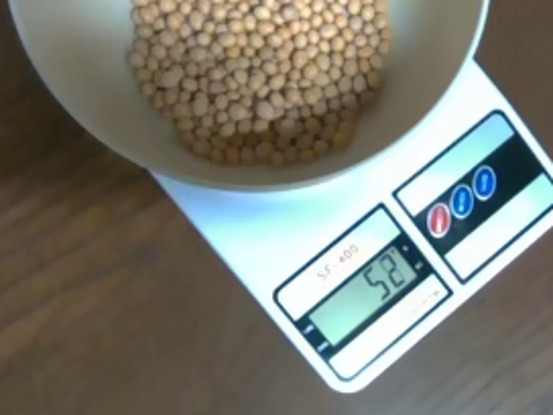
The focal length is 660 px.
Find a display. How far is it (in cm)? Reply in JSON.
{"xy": [385, 277], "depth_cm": 31.1}
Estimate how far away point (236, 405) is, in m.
0.317
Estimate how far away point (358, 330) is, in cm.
30.9
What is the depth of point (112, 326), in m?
0.314
